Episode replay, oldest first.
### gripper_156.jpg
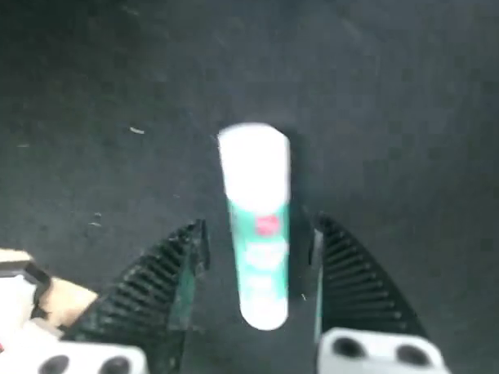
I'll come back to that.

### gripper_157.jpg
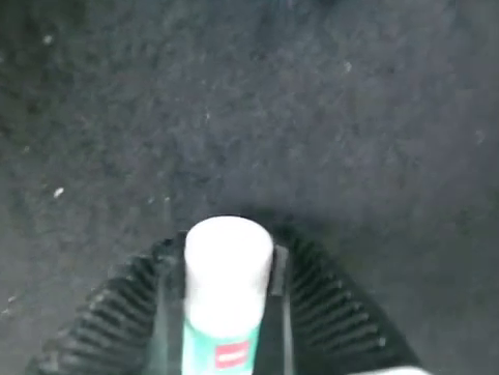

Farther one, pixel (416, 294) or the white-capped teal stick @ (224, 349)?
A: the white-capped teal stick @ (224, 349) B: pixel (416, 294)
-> B
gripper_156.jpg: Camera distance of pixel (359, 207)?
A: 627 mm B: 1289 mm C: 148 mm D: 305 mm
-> C
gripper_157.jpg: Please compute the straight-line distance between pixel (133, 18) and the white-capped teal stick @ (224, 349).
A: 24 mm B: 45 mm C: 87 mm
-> C
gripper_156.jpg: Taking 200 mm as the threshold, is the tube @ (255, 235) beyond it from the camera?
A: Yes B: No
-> B
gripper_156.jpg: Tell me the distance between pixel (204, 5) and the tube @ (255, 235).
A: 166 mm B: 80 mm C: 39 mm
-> B
